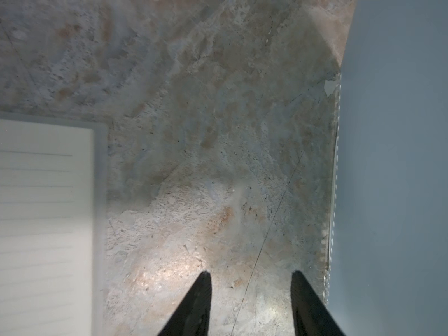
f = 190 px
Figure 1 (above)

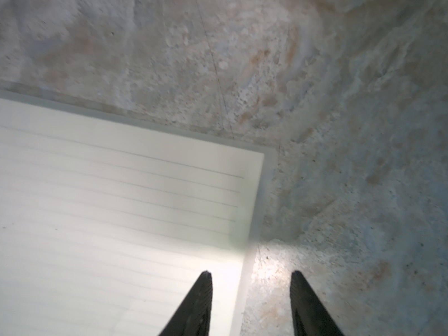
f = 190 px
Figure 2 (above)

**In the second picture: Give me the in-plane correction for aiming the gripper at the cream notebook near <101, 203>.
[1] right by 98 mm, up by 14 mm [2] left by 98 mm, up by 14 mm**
2

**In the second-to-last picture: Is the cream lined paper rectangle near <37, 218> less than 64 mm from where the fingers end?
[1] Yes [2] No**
2

